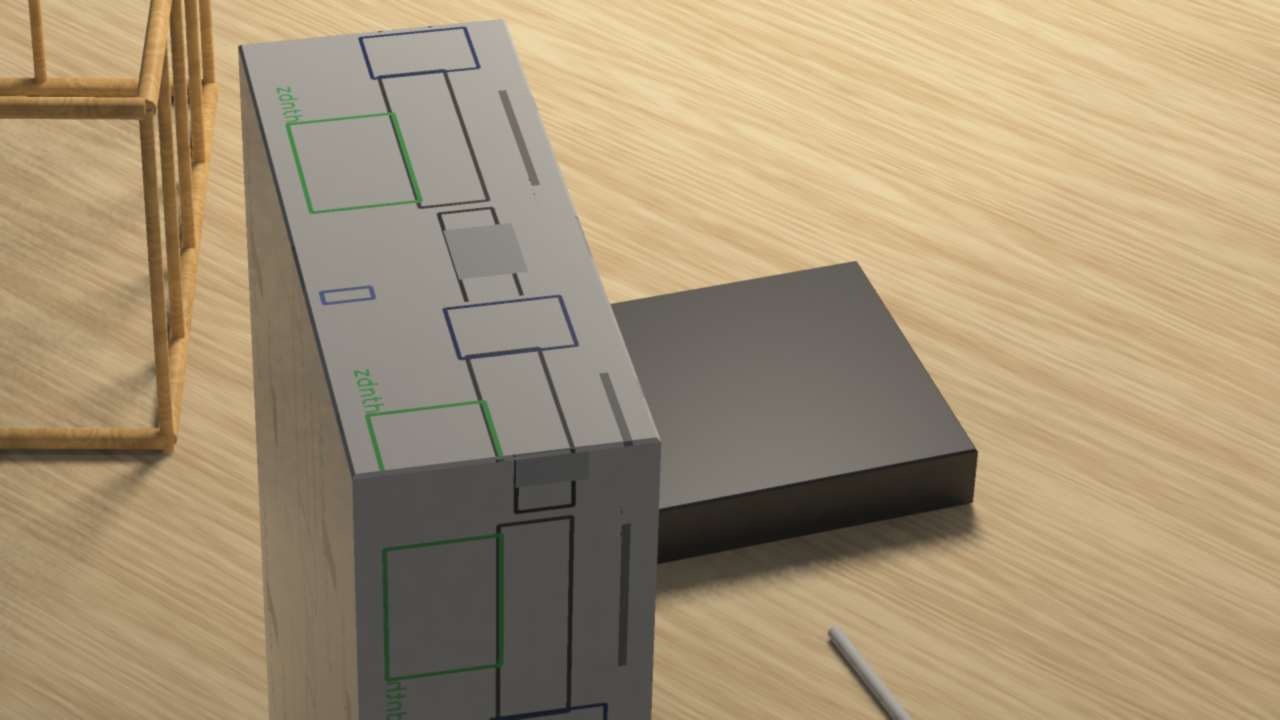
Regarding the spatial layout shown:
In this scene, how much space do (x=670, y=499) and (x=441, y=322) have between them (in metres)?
0.28

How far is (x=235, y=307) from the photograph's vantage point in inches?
45.86

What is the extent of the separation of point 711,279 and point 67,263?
201 millimetres

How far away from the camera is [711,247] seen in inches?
47.10

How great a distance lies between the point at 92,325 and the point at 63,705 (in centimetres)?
17.1

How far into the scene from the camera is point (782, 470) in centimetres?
107.5

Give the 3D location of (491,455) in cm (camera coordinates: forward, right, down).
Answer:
(75.1, -2.9, 1.9)

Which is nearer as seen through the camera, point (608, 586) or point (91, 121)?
point (608, 586)

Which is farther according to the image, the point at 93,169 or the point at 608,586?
the point at 93,169

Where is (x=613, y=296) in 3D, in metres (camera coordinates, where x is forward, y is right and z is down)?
(1.174, -0.008, -0.020)

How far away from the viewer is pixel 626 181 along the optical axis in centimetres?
122.5

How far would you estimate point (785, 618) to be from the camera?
3.462 ft

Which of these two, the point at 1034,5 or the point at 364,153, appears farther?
the point at 1034,5

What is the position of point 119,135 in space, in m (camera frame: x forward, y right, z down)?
(1.238, -0.170, -0.073)

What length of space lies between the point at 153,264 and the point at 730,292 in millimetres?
182

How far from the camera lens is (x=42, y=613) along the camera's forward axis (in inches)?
41.30

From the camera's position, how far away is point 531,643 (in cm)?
78.2

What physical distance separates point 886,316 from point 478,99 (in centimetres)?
30.5

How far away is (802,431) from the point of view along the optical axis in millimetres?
1089

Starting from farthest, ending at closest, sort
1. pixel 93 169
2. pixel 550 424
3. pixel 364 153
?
1. pixel 93 169
2. pixel 364 153
3. pixel 550 424

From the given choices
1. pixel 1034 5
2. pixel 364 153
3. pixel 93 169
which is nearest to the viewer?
pixel 364 153

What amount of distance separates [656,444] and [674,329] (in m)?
0.37

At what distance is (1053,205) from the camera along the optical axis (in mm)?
1220
